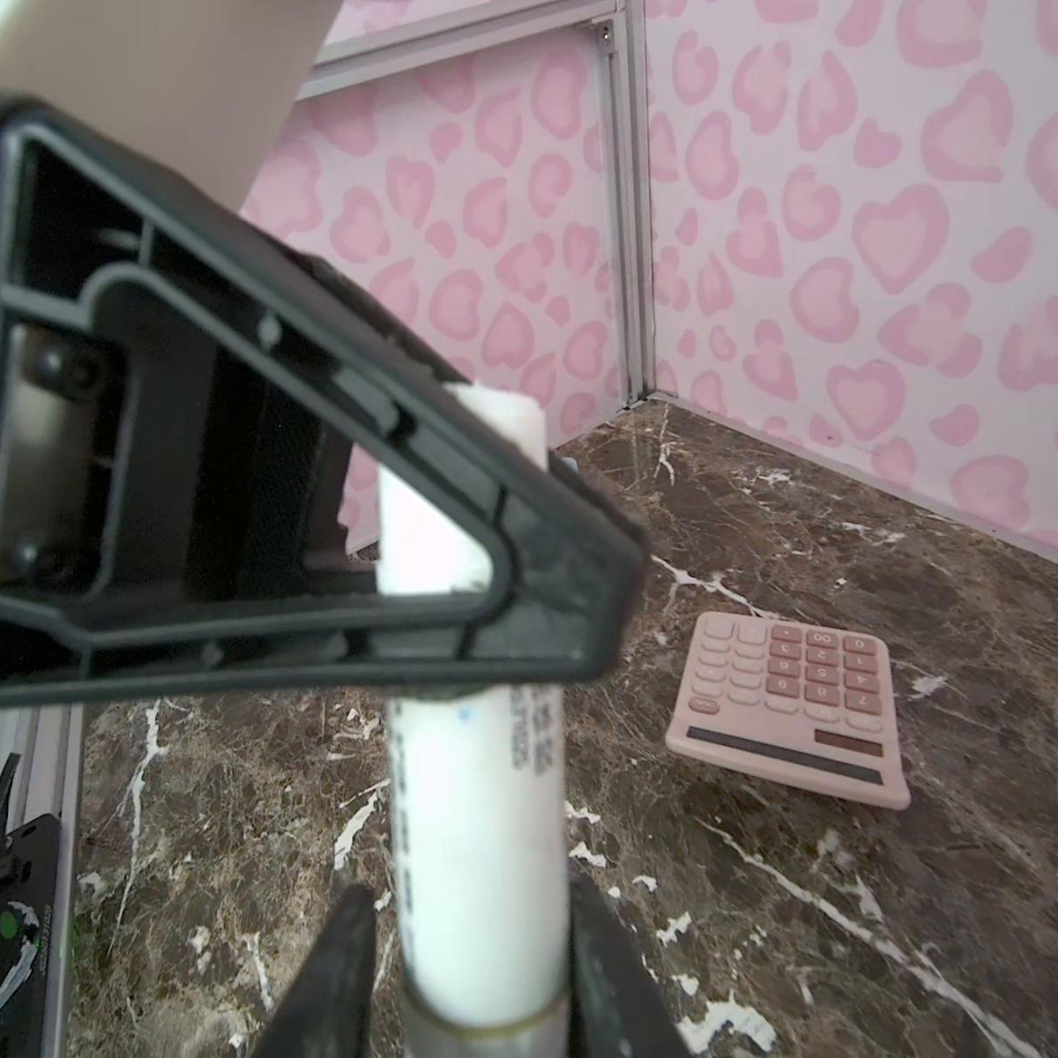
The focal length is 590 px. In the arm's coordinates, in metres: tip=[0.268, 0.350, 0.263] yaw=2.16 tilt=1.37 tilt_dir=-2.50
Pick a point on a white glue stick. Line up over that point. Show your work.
White glue stick: pixel (472, 751)
Spot straight below the gripper: (457, 870)
Gap right in the image ≈ 0.009 m
Gap up in the image ≈ 0.000 m
Image right, in the arm's axes = (cos(yaw), sin(yaw)) = (cos(2.16), sin(2.16)) = (-0.556, 0.831)
Image up, in the arm's axes = (-sin(yaw), cos(yaw)) = (-0.831, -0.556)
Move = gap right · image right + gap up · image up = 0.009 · (-0.556, 0.831) + 0.000 · (-0.831, -0.556) = (-0.005, 0.007) m
Goal = tip + move = (0.268, 0.350) + (-0.005, 0.007) = (0.263, 0.357) m
Distance to move = √((-0.005)² + 0.007²) = 0.009 m
Lined up already (within 0.02 m)? 0.009 < 0.02, so yes
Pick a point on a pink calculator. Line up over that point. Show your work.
Pink calculator: pixel (783, 707)
Spot straight below the gripper: (457, 870)
Gap right in the image ≈ 0.146 m
Gap up in the image ≈ 0.178 m
Image right, in the arm's axes = (cos(yaw), sin(yaw)) = (cos(2.16), sin(2.16)) = (-0.556, 0.831)
Image up, in the arm's axes = (-sin(yaw), cos(yaw)) = (-0.831, -0.556)
Move = gap right · image right + gap up · image up = 0.146 · (-0.556, 0.831) + 0.178 · (-0.831, -0.556) = (-0.229, 0.022) m
Goal = tip + move = (0.268, 0.350) + (-0.229, 0.022) = (0.039, 0.372) m
Distance to move = √((-0.229)² + 0.022²) = 0.230 m
Lined up already (within 0.02 m)? 0.230 ≥ 0.02, so no
